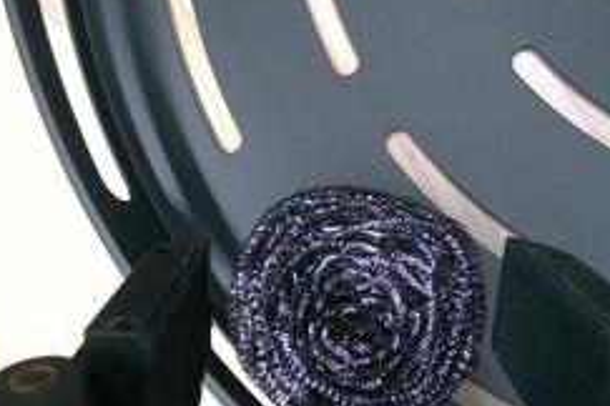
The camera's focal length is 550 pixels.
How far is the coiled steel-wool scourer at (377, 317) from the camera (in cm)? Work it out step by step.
Physical size ≈ 4.5 cm
Edges: (233, 292), (483, 336)
Size in the image = √((483 - 233)² + (336 - 292)²) = 254 px
Depth = focal length × physical size / size in the image = 550 × 4.5 / 254 = 9.7 cm
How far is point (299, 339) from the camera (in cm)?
9.7
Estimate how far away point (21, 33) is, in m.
0.17
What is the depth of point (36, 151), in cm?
17.3
